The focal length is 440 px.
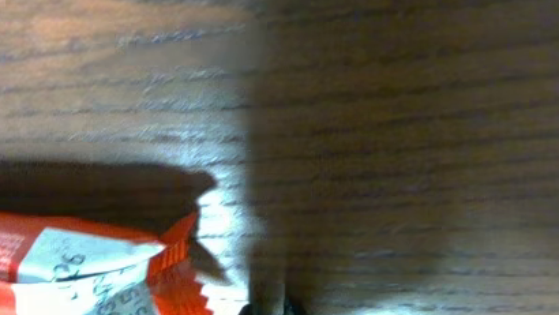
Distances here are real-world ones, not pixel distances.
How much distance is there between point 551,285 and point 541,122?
0.032 metres

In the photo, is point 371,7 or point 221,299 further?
point 221,299

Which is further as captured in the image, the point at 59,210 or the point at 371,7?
the point at 59,210

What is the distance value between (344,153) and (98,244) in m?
0.050

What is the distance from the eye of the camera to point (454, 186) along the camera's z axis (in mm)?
81

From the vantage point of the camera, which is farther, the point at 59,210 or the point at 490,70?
the point at 59,210

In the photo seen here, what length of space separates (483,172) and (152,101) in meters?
0.062

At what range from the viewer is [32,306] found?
0.083 metres

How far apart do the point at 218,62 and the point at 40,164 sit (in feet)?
0.154

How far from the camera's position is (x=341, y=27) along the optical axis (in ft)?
0.248

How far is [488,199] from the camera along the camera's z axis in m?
0.080

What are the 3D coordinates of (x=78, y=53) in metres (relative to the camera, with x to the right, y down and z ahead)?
(-0.039, -0.020, 0.085)

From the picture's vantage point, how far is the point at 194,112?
84 mm

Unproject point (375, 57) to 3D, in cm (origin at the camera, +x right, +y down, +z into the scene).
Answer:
(1.6, -1.7, 7.6)

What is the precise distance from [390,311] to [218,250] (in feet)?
0.124

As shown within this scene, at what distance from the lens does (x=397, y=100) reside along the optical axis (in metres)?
0.078

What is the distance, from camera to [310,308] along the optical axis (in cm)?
9.4

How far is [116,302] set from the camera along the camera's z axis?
8.6cm

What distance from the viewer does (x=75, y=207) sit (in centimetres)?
9.6

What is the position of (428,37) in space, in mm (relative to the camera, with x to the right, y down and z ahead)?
(24, -19, 74)
